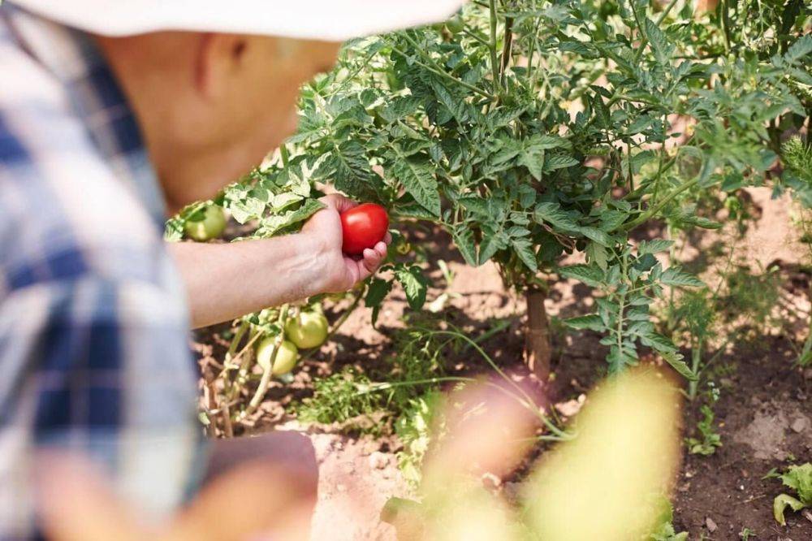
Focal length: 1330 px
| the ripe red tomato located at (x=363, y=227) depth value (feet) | 5.2 |
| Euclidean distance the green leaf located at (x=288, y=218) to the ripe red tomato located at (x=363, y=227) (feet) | 0.3 |
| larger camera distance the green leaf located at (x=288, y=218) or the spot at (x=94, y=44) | green leaf located at (x=288, y=218) |
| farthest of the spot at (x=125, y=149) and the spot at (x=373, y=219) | spot at (x=373, y=219) |
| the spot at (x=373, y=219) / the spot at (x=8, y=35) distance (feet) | 1.9 |
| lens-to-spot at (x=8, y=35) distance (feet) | 3.6 |
